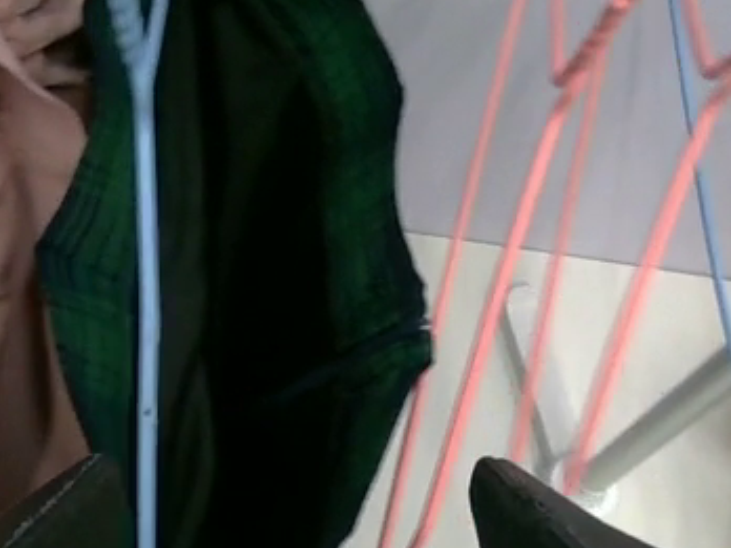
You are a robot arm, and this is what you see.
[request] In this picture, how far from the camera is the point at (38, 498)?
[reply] About 4.4 inches.
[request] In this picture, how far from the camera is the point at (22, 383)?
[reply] About 11.2 inches.
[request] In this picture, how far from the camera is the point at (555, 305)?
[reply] About 29.5 inches.
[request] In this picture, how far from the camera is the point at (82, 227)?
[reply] About 10.8 inches.
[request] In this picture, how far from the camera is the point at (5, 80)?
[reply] About 11.4 inches.
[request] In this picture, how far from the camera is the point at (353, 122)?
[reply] About 14.8 inches.
